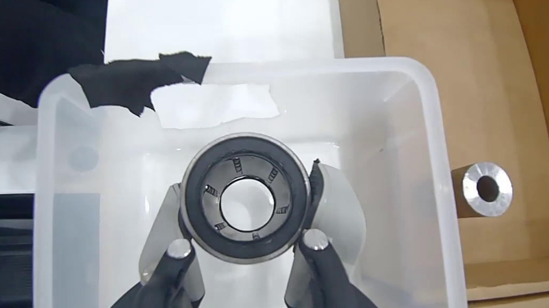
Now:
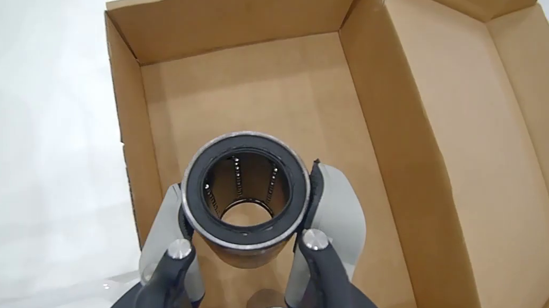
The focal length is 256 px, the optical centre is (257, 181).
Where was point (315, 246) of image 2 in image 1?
on the gripper
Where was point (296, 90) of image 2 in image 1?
[473, 11]
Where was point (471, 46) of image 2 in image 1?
out of view
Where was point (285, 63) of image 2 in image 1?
out of view
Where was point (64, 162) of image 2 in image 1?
[258, 25]
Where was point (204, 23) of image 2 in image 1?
out of view
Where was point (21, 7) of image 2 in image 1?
out of view
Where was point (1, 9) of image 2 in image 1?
out of view
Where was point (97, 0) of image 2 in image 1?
out of view
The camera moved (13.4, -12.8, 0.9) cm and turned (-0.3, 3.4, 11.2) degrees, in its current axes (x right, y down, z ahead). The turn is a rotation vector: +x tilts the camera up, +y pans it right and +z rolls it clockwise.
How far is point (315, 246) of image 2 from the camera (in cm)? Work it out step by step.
In image 1: it moves with the camera, so can't triangulate
Depth by eye ≈ 8.6 cm
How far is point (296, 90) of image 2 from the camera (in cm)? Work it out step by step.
In image 1: (473, 11)
Lens distortion: too large to triangulate
Depth by eye ≈ 24.5 cm
